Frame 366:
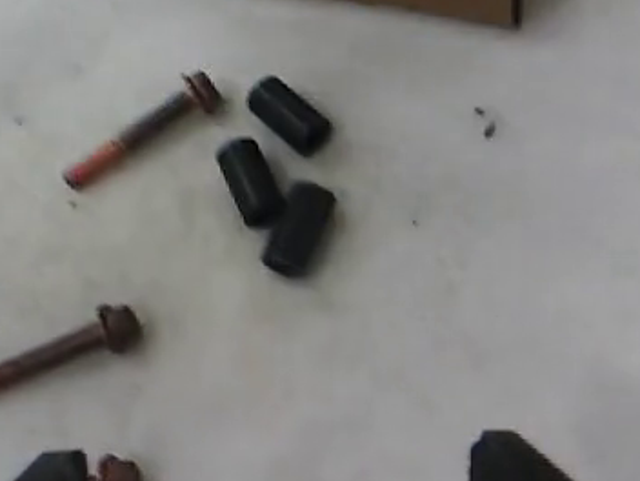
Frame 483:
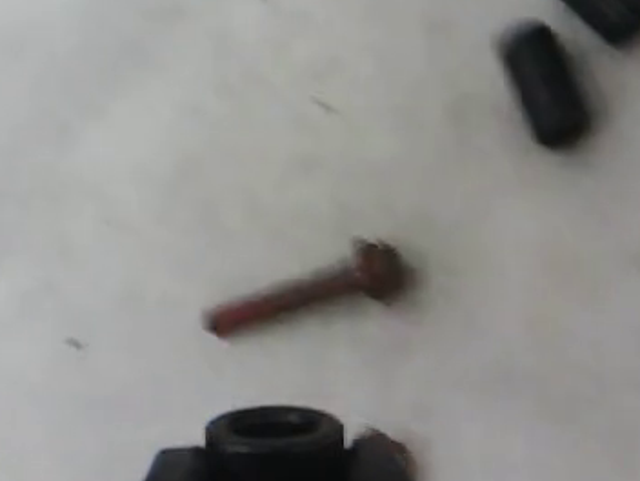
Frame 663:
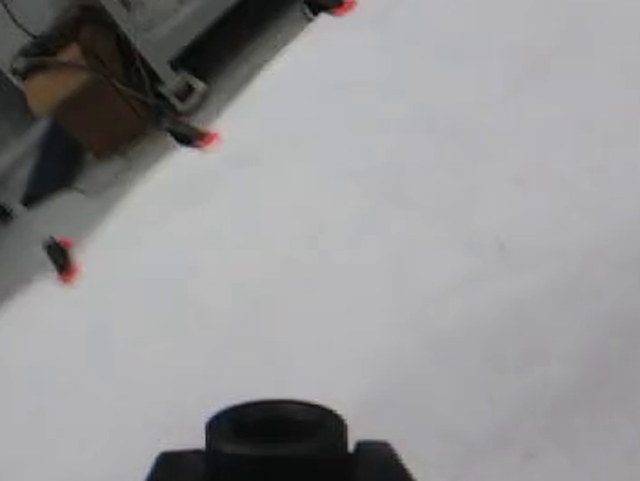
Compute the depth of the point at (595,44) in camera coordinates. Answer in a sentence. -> It's roughly 54.8 cm from the lens.
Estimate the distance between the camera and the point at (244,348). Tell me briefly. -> 52.8 cm or so.
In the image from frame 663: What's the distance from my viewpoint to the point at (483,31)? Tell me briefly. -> Around 62.3 cm.
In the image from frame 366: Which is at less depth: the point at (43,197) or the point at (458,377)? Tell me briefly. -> The point at (458,377), it seems.
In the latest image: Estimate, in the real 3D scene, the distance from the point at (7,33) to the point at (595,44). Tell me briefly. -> approx 246.3 cm
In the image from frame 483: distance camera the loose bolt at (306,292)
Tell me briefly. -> 29.5 cm or so.
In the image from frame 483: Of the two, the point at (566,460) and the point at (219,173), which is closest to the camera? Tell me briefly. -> Closer: the point at (566,460)
